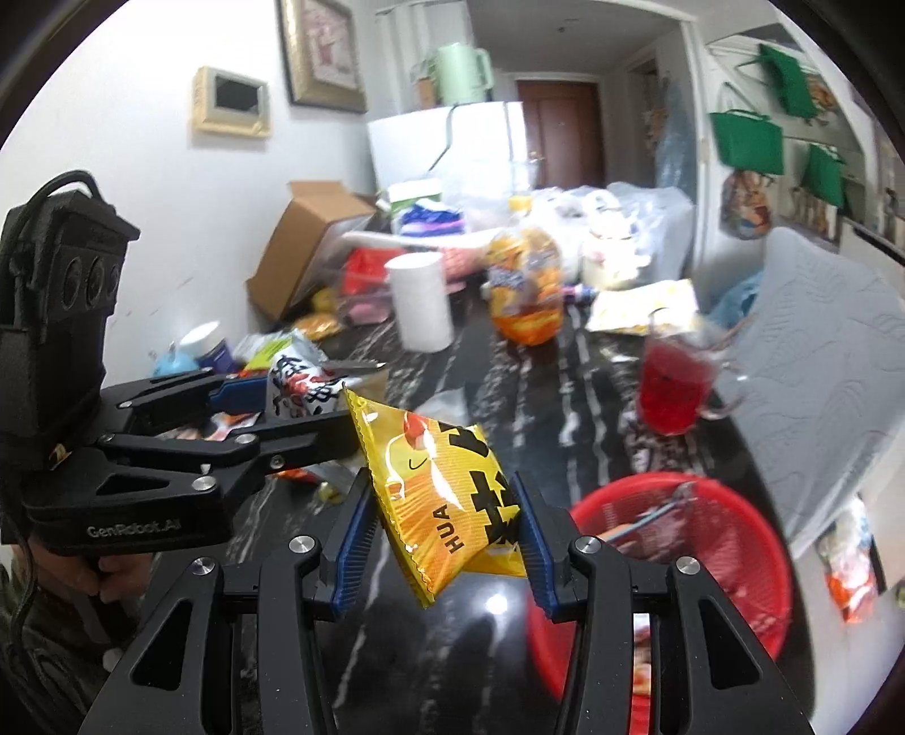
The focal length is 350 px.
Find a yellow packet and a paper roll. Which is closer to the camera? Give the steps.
Yellow packet: pixel (444, 496), depth ≈ 9.3 cm
Paper roll: pixel (416, 274), depth ≈ 42.9 cm
Compare the depths: 9.3 < 42.9
Closer: yellow packet
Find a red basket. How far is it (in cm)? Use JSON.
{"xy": [718, 527], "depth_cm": 17.6}
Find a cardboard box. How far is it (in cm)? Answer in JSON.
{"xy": [322, 210], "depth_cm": 52.6}
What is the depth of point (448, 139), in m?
0.89
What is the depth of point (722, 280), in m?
1.49
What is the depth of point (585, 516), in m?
0.20
